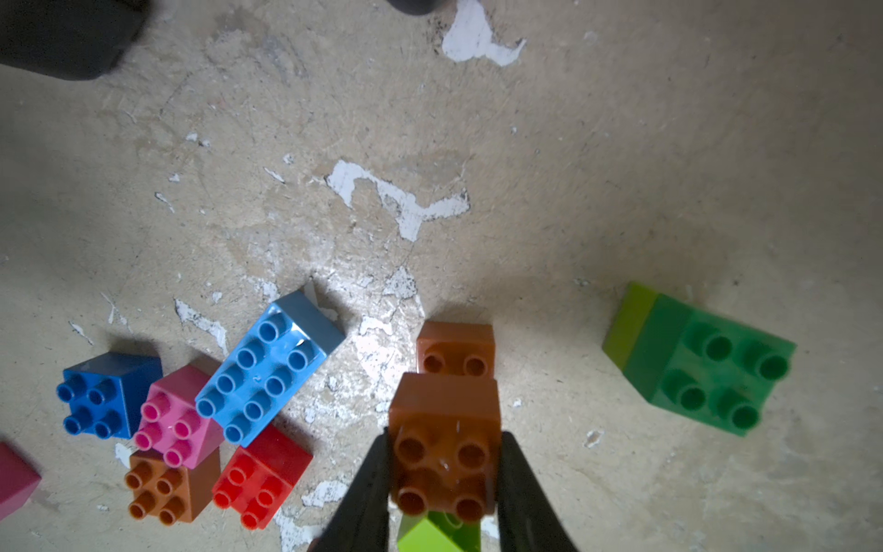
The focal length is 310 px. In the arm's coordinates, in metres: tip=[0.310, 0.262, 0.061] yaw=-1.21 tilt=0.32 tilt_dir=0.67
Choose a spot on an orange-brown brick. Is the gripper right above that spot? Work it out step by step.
Orange-brown brick: pixel (444, 411)
Spot straight below the gripper: (441, 452)
Error right in the image ≈ 0.001 m
Error up in the image ≈ 0.017 m
Image right, in the arm's axes = (cos(yaw), sin(yaw)) = (cos(-1.21), sin(-1.21)) = (0.353, -0.936)
Image up, in the arm's axes = (-sin(yaw), cos(yaw)) = (0.936, 0.353)
Move = error right * image right + error up * image up = 0.001 * (0.353, -0.936) + 0.017 * (0.936, 0.353) = (0.016, 0.005) m
Target = tip + move = (0.310, 0.262) + (0.016, 0.005) = (0.326, 0.267) m
Length of the move = sqrt(0.016^2 + 0.005^2) = 0.017 m
Lined up (within 0.02 m)? 0.017 < 0.02, so yes
